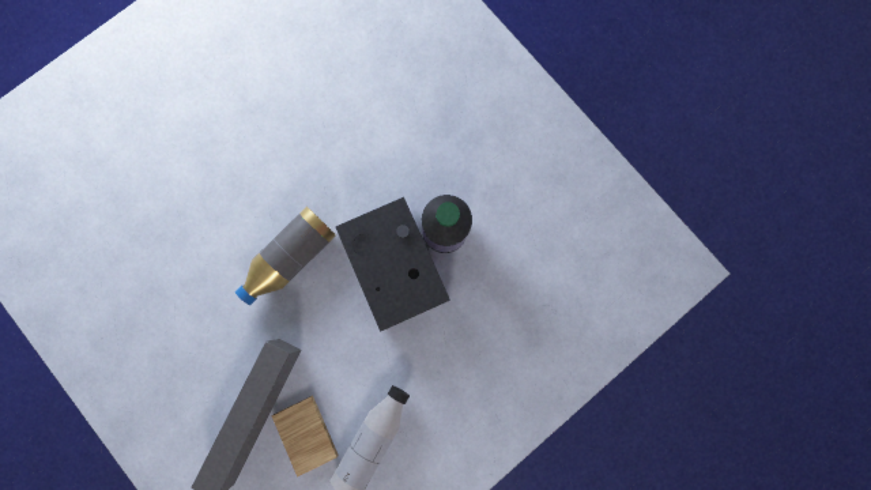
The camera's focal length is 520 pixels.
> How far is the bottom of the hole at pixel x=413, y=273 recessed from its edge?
around 0.8 inches
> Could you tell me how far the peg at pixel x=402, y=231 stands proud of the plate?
around 0.3 inches
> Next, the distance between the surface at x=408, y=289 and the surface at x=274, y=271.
around 7.6 inches
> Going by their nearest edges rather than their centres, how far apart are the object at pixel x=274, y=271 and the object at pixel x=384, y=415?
around 8.4 inches
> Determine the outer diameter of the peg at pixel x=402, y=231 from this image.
around 0.7 inches
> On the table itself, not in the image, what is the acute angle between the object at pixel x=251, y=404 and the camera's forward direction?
around 21°
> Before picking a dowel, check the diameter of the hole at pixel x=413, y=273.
around 0.6 inches
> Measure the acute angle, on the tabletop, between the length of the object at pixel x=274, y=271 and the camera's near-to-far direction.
around 40°
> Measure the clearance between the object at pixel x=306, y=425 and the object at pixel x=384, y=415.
around 0.4 inches
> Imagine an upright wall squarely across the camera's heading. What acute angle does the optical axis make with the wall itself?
around 8°
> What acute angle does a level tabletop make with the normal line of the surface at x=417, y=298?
around 90°
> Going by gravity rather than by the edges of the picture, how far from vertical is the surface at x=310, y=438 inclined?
around 90°
